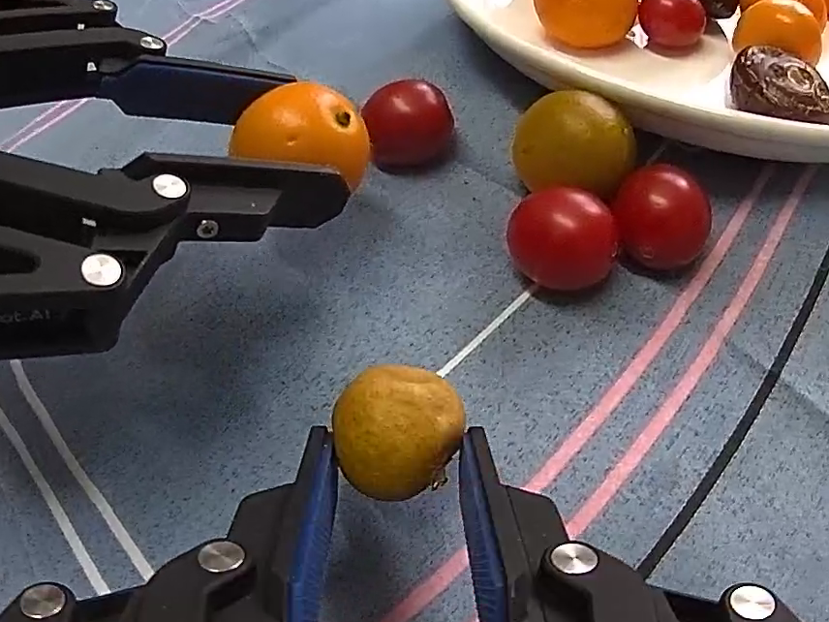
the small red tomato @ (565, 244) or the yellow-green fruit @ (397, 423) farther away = small red tomato
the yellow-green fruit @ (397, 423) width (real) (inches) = 1
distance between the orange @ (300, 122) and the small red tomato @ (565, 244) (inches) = 3
